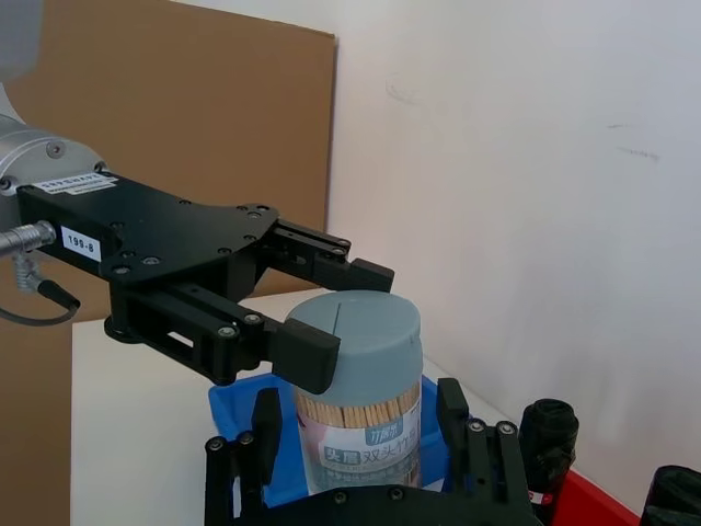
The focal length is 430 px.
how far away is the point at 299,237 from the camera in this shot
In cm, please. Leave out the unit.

19.0

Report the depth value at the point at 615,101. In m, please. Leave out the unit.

0.417

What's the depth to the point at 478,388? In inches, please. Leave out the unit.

24.1

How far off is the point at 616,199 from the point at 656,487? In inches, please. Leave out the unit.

10.6

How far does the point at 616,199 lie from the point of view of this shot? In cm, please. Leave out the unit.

42.6

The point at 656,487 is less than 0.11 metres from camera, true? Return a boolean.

false

